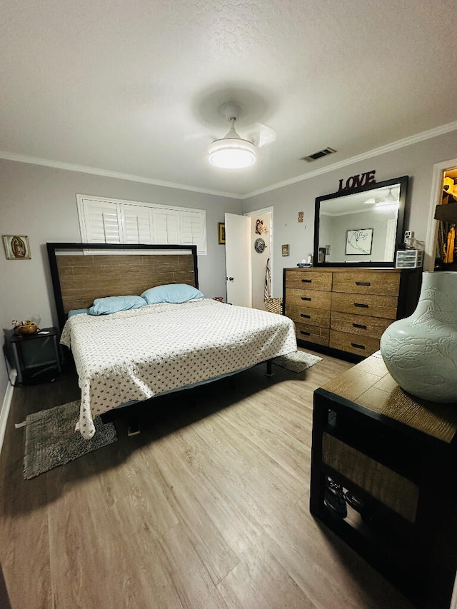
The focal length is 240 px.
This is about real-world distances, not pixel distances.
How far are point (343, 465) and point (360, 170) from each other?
10.8 feet

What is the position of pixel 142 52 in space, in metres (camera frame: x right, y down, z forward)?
(-0.51, -1.49, 1.42)

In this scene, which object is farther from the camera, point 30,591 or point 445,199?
point 445,199

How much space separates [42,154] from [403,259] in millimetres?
4124

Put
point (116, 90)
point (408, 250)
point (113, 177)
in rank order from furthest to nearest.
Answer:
point (113, 177) → point (408, 250) → point (116, 90)

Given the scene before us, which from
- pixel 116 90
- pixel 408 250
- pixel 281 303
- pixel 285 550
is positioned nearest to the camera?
pixel 285 550

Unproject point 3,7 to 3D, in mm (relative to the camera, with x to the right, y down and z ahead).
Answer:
(-1064, -1407, 1141)

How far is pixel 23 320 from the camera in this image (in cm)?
286

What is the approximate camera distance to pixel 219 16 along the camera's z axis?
1228 millimetres

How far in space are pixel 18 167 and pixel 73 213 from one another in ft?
2.12

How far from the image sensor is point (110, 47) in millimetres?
1387

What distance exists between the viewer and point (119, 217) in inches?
134

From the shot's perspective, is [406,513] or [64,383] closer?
[406,513]

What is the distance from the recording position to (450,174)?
107 inches

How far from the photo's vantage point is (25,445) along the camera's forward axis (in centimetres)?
171

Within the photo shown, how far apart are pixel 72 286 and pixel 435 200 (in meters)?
4.26

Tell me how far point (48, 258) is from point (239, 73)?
2834mm

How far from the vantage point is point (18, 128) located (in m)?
2.16

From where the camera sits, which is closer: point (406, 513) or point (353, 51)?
point (406, 513)

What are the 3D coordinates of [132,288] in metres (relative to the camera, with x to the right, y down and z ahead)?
(-1.41, -0.24, 3.53)

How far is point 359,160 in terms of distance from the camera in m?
3.00

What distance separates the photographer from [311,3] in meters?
1.17

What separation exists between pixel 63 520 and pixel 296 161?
386 cm
